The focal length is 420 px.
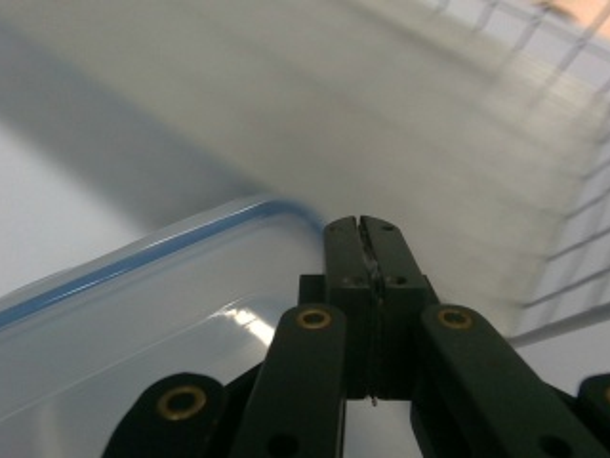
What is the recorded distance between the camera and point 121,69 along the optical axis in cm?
21.8

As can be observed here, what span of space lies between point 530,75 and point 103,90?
0.232 metres

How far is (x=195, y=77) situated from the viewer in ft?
0.704

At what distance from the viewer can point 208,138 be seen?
202 millimetres

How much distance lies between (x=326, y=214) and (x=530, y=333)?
0.103m

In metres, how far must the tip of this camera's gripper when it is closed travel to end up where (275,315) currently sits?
0.078

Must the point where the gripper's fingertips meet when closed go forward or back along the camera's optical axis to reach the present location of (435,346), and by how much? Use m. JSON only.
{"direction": "back", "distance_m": 0.047}

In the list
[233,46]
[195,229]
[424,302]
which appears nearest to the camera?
[424,302]

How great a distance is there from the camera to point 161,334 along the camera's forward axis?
17.4 centimetres

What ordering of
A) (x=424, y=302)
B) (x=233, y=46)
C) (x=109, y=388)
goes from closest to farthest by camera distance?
(x=424, y=302), (x=109, y=388), (x=233, y=46)

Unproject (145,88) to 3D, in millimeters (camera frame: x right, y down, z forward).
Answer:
(-80, -71, 213)

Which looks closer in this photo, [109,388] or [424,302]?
[424,302]

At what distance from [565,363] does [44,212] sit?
241 millimetres

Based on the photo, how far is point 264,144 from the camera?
20.0 cm

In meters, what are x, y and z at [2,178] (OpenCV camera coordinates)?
(-0.142, -0.024, 0.201)

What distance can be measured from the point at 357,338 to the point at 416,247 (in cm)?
10.8

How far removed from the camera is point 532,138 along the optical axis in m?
0.205

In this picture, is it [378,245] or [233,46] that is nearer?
[378,245]

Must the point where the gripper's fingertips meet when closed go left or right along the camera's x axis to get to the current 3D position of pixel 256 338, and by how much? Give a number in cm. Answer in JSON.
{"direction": "left", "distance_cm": 3.4}

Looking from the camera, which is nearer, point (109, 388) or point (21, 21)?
point (109, 388)

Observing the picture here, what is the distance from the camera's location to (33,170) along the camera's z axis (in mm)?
203

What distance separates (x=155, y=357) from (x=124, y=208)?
0.233 feet

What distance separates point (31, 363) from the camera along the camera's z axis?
168 millimetres

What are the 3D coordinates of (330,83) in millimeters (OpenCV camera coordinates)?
(14, -76, 215)

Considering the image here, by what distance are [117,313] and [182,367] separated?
0.119 ft

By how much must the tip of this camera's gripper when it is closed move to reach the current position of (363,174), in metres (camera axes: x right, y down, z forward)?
(0.013, -0.032, 0.081)

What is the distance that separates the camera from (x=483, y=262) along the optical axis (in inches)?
6.97
